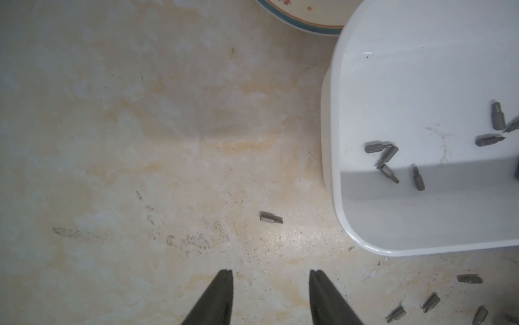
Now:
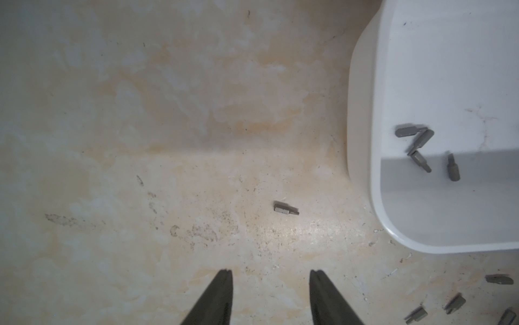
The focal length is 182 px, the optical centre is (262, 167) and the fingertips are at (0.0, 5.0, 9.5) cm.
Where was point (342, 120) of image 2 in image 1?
[318, 138]
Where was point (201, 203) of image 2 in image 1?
[194, 214]
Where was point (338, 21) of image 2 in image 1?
[311, 55]
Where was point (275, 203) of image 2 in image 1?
[261, 214]
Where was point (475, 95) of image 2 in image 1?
[431, 115]
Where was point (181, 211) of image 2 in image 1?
[176, 222]
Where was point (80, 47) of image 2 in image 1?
[87, 81]
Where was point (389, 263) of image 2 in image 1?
[368, 266]
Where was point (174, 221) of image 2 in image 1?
[170, 231]
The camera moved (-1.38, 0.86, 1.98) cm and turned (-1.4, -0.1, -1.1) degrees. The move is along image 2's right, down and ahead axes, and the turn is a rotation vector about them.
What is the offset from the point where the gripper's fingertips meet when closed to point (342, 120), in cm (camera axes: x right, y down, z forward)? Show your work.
Match in image 1: (318, 138)
Lens distortion: small
Without the rotation = (318, 138) rotated by (1.4, 0.1, 1.1) degrees = (319, 134)
Parallax in x = 319 - 342 = -23 px
Pixels from centre = 319 - 262 = 57 px
Depth = (focal length · move right - pixels from centre · move ahead) / parallax = (182 · (-1.38) - 57 · 1.98) / (-23) = (-251.16 - 112.86) / (-23) = -364.02 / (-23) = 15.8 cm
Right of the camera ≈ 6.9 cm
Down from the camera ≈ -3.9 cm
Offset = (right, down, depth) - fingertips = (6.9, -3.9, 15.8) - (0.0, 5.0, 9.5) = (6.9, -8.9, 6.3) cm
Between the fingers? no
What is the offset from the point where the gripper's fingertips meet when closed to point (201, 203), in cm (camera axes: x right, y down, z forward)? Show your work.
Match in image 1: (194, 214)
Lens distortion: small
Without the rotation = (194, 214) rotated by (1.4, 0.1, 1.1) degrees = (194, 208)
Parallax in x = 194 - 201 = -7 px, too small to triangulate
Depth ≈ 17.7 cm
Right of the camera ≈ -6.0 cm
Down from the camera ≈ 3.3 cm
Offset = (right, down, depth) - fingertips = (-6.0, 3.3, 17.7) - (0.0, 5.0, 9.5) = (-6.0, -1.7, 8.2) cm
Between the fingers? no
